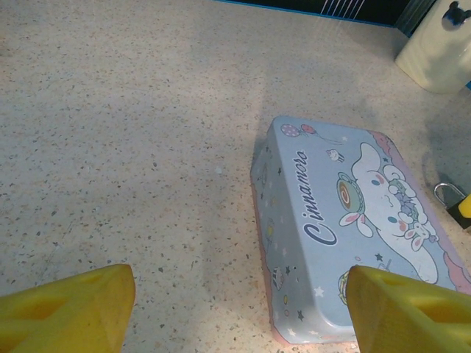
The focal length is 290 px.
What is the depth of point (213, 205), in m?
0.270
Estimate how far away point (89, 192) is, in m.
0.245
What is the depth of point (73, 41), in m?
0.368
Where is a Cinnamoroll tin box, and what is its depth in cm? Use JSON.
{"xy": [352, 227], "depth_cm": 19.9}
